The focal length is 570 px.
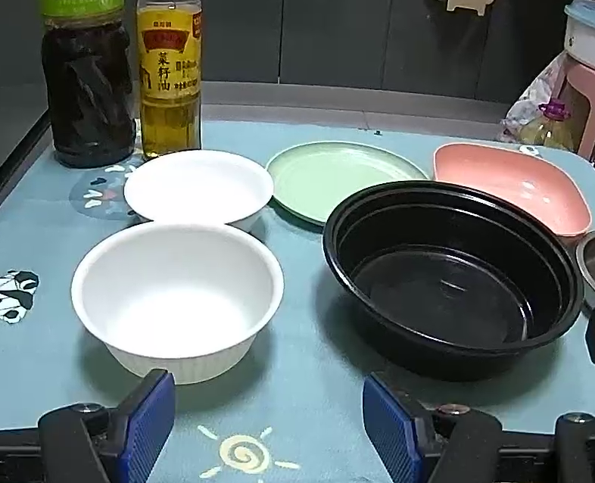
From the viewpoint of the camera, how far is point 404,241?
408mm

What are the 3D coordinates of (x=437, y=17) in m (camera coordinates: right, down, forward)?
(0.447, -0.708, 1.665)

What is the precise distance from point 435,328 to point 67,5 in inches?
14.29

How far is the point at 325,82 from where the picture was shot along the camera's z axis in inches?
71.42

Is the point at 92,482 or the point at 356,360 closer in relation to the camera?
the point at 92,482

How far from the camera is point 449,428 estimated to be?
9.9cm

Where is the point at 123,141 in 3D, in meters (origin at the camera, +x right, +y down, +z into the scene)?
(-0.156, -0.091, 0.488)

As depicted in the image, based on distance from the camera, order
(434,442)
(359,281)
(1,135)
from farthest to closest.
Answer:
(1,135) → (359,281) → (434,442)

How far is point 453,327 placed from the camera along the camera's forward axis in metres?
0.354

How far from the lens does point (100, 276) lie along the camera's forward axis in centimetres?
31.2

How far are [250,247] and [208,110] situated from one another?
5.121ft

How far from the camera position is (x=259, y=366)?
31.7cm

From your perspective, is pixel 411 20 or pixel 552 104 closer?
pixel 552 104

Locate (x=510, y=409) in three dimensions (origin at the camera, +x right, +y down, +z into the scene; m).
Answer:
(0.124, 0.096, 0.302)

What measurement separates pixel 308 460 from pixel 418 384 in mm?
84

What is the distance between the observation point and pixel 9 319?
32.5 cm

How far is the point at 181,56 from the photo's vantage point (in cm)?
43.8

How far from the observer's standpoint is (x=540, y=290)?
0.358 meters

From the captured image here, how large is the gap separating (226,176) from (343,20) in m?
1.425

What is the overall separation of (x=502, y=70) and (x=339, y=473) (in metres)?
1.781

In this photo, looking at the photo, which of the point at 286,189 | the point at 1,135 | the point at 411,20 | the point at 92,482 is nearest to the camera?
the point at 92,482

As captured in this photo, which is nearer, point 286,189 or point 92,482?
point 92,482

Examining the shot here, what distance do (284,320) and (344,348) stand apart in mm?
42
